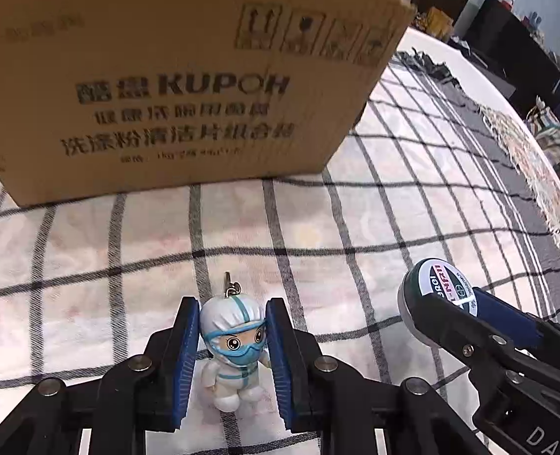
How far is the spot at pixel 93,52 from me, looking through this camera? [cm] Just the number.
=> 9.1
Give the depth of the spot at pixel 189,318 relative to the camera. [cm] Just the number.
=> 10.0
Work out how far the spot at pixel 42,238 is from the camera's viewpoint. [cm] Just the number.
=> 15.2
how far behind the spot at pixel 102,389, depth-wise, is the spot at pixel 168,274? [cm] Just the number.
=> 11.1
